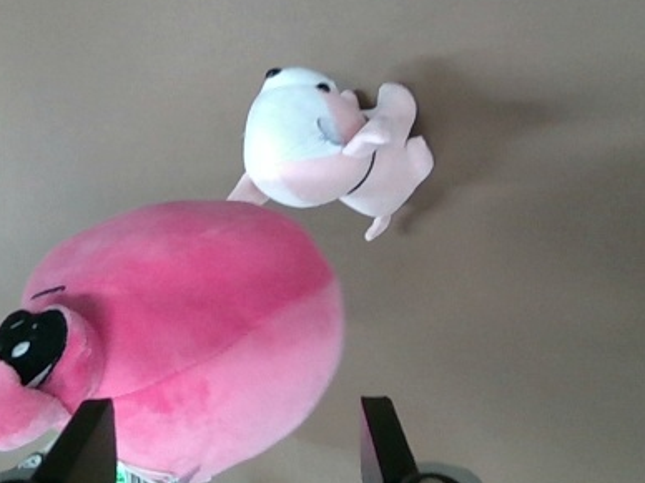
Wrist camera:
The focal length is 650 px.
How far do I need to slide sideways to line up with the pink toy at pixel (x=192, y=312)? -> left 1.8 cm
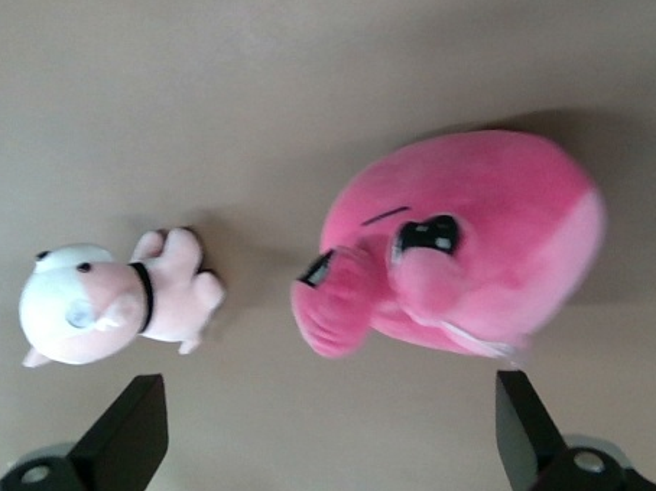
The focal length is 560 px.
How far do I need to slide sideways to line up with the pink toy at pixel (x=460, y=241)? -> right 5.5 cm
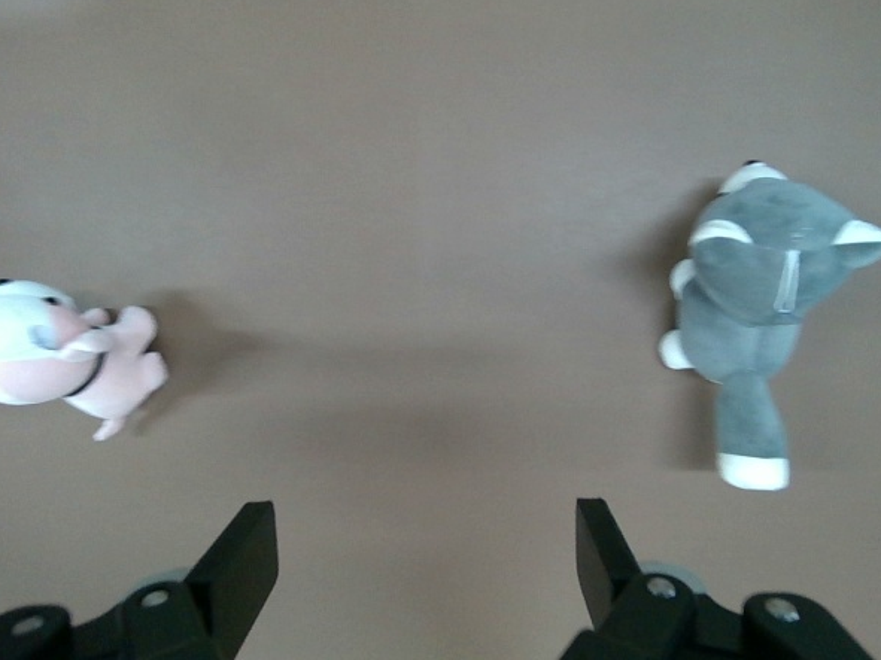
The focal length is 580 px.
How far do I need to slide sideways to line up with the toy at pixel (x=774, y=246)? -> right 24.2 cm
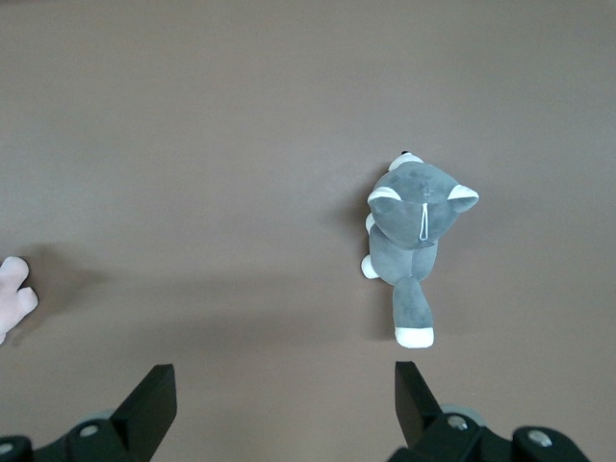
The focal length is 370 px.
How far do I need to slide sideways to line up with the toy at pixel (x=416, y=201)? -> right 14.6 cm
